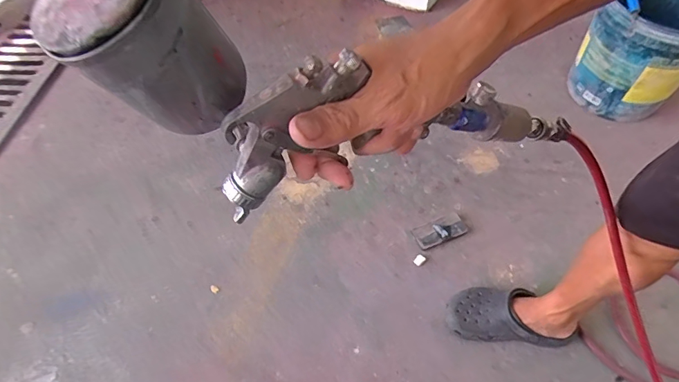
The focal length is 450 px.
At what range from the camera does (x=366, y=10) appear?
1.60 metres

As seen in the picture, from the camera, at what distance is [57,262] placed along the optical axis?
3.820 ft

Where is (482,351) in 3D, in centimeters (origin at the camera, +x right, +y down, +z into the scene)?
(30.6, 34.1, 95.5)

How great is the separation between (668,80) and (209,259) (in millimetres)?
1280

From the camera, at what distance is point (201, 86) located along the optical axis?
262 mm

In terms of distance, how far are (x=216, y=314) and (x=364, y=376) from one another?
362 millimetres

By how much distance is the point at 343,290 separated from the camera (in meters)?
1.03

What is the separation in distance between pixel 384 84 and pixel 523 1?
4.41 inches

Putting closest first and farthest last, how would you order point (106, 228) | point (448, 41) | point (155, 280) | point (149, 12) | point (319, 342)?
point (149, 12), point (448, 41), point (319, 342), point (155, 280), point (106, 228)

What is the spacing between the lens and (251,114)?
26.6 cm

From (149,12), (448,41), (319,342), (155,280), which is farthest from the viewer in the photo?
(155,280)

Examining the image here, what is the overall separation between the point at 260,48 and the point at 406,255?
88.1cm

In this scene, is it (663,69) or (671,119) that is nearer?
(663,69)

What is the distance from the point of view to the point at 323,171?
328 millimetres

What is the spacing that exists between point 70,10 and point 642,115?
1494 mm

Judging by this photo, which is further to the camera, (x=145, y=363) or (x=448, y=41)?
(x=145, y=363)

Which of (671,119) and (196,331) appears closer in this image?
(196,331)

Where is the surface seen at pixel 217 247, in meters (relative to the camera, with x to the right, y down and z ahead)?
(-0.308, 0.142, 1.131)

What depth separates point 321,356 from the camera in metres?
0.95

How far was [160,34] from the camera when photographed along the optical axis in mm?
226

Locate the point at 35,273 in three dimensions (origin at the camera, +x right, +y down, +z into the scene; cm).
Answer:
(-77.7, 20.9, 114.6)

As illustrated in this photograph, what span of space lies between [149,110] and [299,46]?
50.63 inches

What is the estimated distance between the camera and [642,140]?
132.8cm
